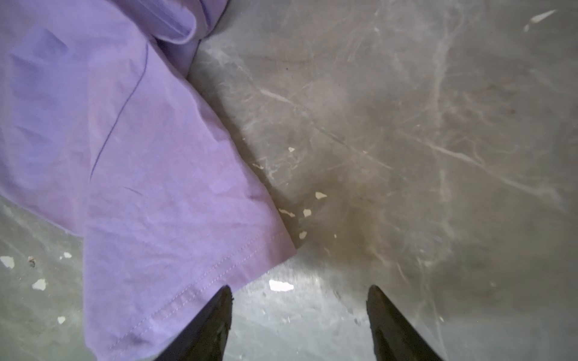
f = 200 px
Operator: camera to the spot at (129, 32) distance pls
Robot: 13.1 cm
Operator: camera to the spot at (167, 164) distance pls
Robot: 13.8 cm
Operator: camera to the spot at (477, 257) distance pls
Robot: 10.6 cm
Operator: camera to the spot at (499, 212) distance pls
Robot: 10.3 cm
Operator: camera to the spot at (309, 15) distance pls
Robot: 12.0 cm
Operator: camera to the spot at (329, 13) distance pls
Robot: 11.8 cm
